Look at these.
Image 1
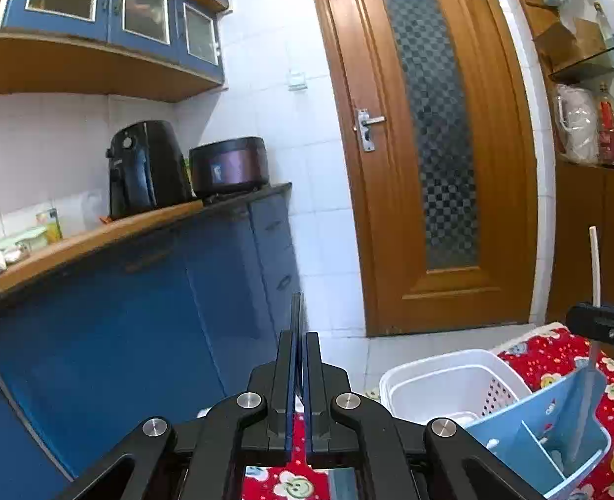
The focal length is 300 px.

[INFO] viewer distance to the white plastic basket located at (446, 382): 27.5 cm
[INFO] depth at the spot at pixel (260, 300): 101.3 cm
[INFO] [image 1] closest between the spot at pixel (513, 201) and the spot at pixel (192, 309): the spot at pixel (192, 309)
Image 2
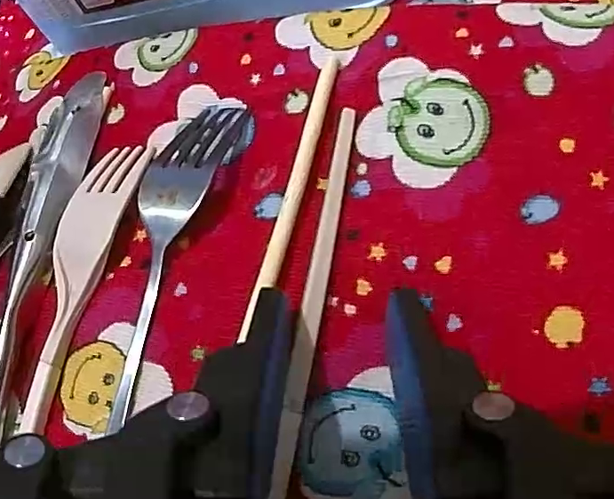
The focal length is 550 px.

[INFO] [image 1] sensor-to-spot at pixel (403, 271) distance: 131.2 cm
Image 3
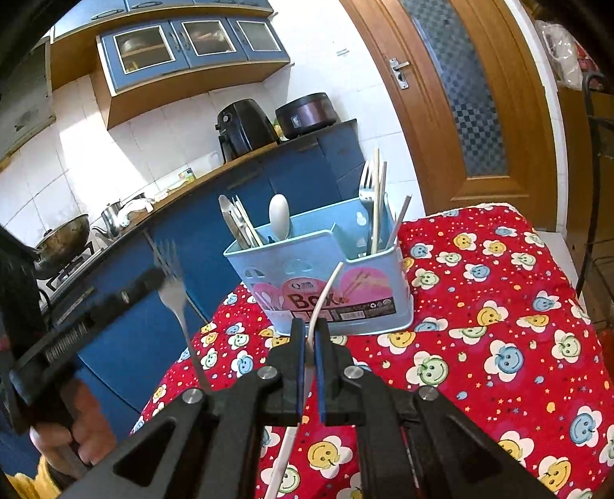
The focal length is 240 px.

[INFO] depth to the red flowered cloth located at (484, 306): 20.9 cm
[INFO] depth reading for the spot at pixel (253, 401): 6.1 cm
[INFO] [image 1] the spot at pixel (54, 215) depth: 66.8 cm
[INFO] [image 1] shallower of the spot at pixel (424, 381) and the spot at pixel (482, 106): the spot at pixel (424, 381)
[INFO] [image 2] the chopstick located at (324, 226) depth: 14.0 cm
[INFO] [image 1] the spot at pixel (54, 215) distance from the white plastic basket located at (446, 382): 100.5 cm
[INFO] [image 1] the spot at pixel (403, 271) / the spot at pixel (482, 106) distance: 82.2 cm
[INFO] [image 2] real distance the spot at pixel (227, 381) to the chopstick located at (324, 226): 5.6 cm
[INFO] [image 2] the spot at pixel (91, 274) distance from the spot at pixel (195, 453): 9.2 cm
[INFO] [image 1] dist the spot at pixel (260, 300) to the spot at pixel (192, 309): 37.5 cm
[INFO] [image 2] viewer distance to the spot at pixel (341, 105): 15.8 cm
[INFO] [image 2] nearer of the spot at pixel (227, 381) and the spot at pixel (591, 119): the spot at pixel (227, 381)
